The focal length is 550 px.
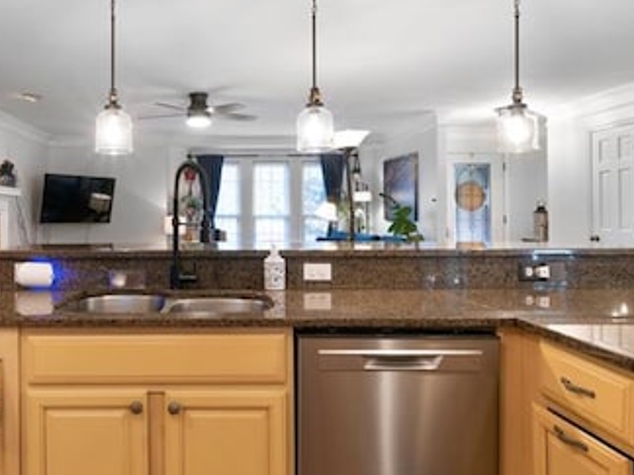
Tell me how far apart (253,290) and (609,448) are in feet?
4.16

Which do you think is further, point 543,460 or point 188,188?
point 188,188

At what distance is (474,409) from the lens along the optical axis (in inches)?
72.0

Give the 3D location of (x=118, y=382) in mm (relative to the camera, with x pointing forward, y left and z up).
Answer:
(1655, 619, -445)

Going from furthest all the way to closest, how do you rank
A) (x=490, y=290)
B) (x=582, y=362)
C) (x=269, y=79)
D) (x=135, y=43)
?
(x=269, y=79) > (x=135, y=43) > (x=490, y=290) > (x=582, y=362)

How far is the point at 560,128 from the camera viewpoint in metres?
6.49

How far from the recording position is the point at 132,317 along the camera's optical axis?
5.41ft

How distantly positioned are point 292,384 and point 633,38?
345 cm

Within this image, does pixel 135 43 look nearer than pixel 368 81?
Yes

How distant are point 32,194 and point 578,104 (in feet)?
21.7

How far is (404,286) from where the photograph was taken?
2362 mm

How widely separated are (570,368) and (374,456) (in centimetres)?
61

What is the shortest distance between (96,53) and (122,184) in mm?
4562

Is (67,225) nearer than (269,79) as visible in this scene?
No

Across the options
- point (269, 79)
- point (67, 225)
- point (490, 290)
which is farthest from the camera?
point (67, 225)

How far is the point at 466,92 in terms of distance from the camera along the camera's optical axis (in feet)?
17.9

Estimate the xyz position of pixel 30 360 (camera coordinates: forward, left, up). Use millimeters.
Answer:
(1604, 888, -382)

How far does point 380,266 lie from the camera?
2354mm

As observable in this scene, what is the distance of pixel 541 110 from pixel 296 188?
3653 millimetres

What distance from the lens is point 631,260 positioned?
2.53 m

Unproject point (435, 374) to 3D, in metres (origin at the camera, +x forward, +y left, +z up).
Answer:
(1.80, -0.34, -0.41)

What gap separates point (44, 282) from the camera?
2.12m

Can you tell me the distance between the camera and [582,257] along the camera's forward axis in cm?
250
